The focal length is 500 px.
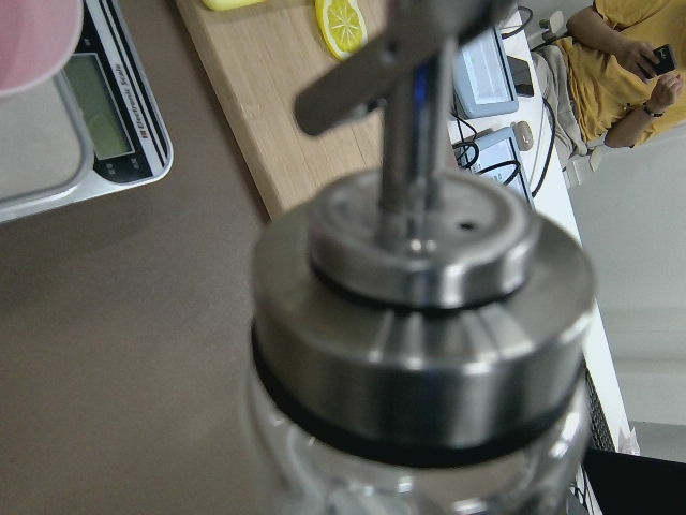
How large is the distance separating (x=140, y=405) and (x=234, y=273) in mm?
100

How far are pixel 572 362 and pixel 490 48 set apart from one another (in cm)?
83.5

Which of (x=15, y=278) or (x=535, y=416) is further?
(x=15, y=278)

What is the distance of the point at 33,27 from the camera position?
0.161m

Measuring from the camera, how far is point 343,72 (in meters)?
0.134

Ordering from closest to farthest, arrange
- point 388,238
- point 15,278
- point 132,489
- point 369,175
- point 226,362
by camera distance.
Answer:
point 388,238, point 369,175, point 15,278, point 132,489, point 226,362

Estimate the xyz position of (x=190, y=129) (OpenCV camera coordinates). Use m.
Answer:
(-0.100, -0.082, 0.322)

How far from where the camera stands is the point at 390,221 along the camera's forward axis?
0.154 metres

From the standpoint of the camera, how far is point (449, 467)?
151mm

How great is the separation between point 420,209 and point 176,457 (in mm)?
224

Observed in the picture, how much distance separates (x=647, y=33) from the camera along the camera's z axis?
1.652 meters

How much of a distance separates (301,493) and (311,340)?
94mm

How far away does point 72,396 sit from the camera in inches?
9.91

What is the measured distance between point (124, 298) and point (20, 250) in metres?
0.057

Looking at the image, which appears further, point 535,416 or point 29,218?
point 29,218

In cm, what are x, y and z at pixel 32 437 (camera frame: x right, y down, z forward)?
(-14.9, 8.7, 23.7)

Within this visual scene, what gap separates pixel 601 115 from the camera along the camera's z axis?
5.726ft

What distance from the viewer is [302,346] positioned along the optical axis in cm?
14.6

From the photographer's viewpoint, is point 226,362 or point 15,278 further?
point 226,362

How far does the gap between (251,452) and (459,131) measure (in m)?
0.585

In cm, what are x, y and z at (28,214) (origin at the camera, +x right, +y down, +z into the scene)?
(-14.5, -1.9, 22.7)

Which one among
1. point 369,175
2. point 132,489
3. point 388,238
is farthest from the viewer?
point 132,489

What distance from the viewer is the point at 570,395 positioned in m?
0.184
